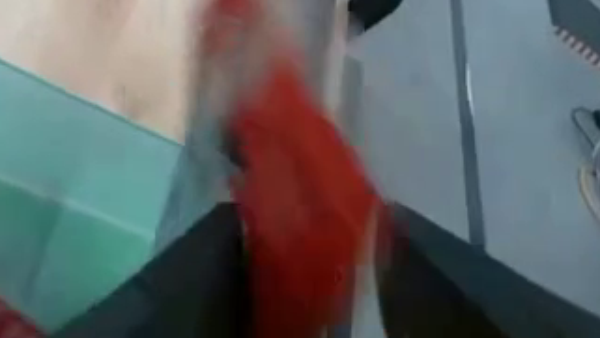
Prompt: Find the depth of pixel (475, 172). Roughly is fine.
Response: Approx. 88 inches

Prompt: What's the depth to pixel (387, 40)? Roughly is fine.
Response: Approx. 86 inches

Prompt: please estimate depth for pixel (124, 70)
Roughly is fine.
Response: Approx. 12 inches

Prompt: Figure out whether pixel (460, 96) or pixel (55, 96) is nearer the camera.
Response: Pixel (55, 96)

Prompt: Estimate the camera's range to pixel (21, 329). Roughly is fine.
Response: Approx. 9 inches

Prompt: Give me the depth of pixel (455, 256). Roughly is fine.
Response: Approx. 3 inches

